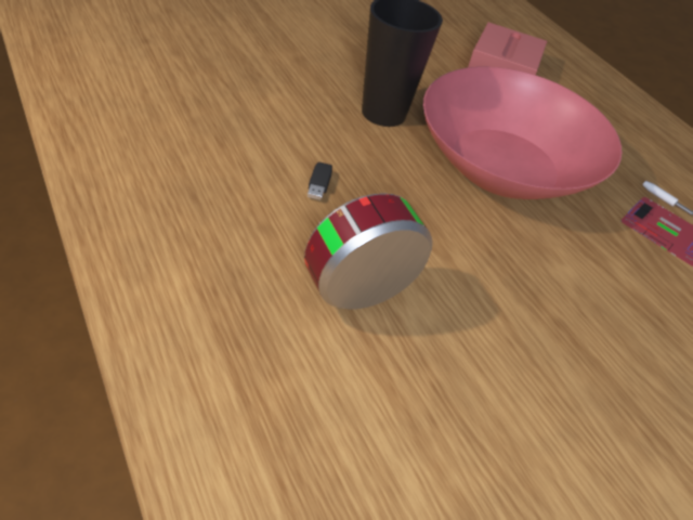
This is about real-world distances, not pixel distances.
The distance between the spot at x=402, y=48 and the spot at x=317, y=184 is 5.5 inches.
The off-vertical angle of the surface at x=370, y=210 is 81°.
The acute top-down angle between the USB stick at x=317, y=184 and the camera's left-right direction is 80°.
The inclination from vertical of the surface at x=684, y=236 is 90°.
